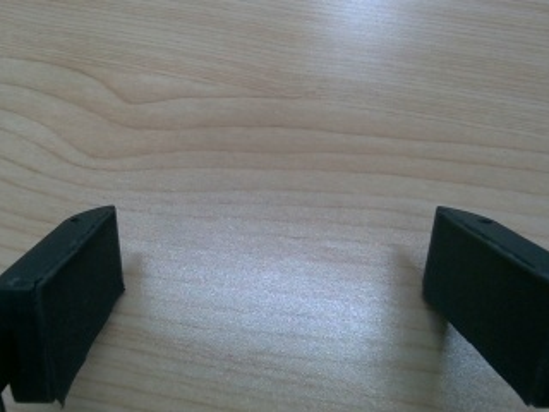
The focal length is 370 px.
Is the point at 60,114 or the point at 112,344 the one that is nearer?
the point at 112,344

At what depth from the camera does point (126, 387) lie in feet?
0.289

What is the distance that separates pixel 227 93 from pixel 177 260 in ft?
0.211

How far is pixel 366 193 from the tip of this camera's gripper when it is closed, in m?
0.033

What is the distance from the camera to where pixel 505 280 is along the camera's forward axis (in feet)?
0.235

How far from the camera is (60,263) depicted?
0.199 ft

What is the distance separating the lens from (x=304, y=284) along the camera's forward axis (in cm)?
10.4

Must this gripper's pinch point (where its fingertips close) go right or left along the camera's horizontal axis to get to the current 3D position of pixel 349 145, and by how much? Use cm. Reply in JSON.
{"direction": "right", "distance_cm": 2.6}

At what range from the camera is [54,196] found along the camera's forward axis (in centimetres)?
11.0

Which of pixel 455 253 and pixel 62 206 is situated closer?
pixel 455 253

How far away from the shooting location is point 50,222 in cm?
10.6

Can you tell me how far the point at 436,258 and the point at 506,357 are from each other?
24 mm

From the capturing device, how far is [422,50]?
0.497 ft

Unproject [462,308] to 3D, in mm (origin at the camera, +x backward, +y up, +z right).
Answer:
(-83, -22, 40)

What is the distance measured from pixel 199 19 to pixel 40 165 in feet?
0.284

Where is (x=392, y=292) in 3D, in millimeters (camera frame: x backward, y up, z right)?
(-106, -24, 32)

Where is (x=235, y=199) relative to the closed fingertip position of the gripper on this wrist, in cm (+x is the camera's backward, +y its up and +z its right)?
(-0.2, 0.8, -1.0)

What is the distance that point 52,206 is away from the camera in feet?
0.354

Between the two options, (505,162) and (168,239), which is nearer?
(168,239)

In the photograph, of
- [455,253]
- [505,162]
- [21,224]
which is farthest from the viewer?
[505,162]

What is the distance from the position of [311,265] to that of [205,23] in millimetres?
109

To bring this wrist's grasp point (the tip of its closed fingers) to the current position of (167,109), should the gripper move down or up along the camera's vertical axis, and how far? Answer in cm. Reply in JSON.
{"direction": "up", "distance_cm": 4.1}

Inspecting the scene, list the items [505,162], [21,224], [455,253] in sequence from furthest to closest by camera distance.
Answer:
1. [505,162]
2. [21,224]
3. [455,253]

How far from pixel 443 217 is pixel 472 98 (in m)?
0.076

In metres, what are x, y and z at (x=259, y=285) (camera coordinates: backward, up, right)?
(-0.103, -0.022, -0.004)

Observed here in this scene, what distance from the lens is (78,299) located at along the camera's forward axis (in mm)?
65

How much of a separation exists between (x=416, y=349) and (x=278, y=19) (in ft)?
0.430
